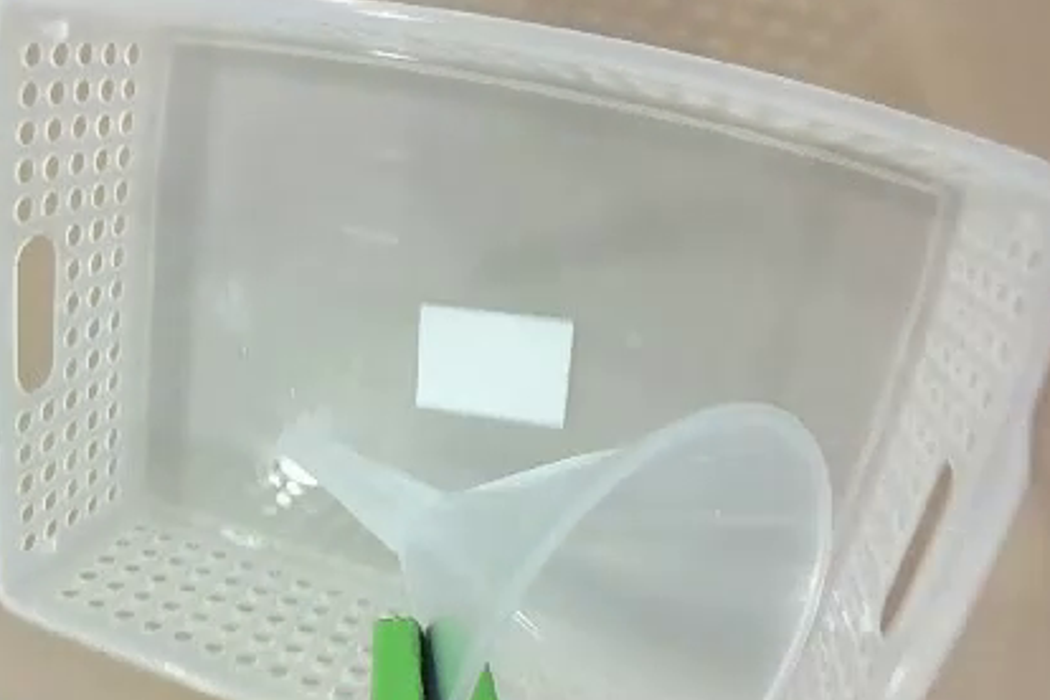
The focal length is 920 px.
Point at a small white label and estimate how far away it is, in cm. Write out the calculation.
Pixel: (498, 366)
Opposite edges: (417, 357), (568, 374)
Span in the image = √((568 − 417)² + (374 − 357)²) = 152 px
Real span ≈ 5.0 cm
Distance = focal length × real span / span in the image = 920 × 5.0 / 152 = 30.3 cm
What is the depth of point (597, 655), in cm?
17.3
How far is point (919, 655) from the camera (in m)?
0.21
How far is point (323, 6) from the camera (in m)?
0.20
